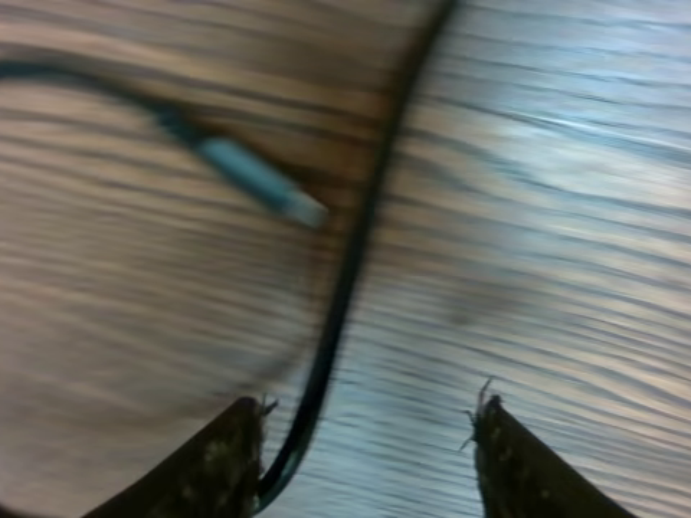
Range to the spot at pixel (17, 253)? (in centimetres)
Approximately 13.5 centimeters.
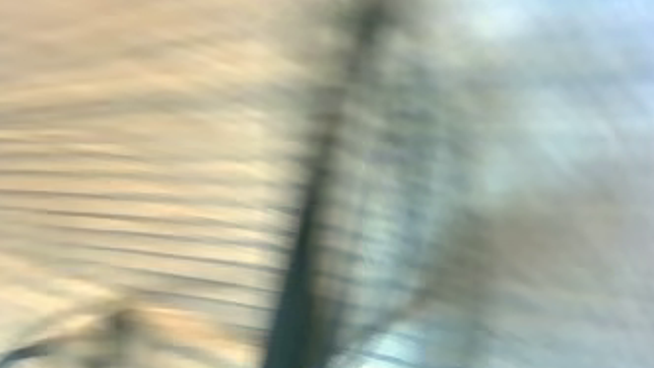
Range to the spot at pixel (32, 351)? (in centimetres)
Approximately 24.9 centimeters.
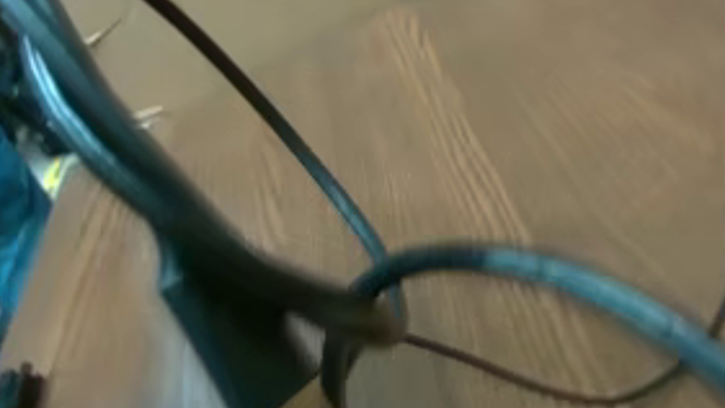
Range to the spot at pixel (705, 231)? (in centimetres)
Approximately 46.0 centimeters.
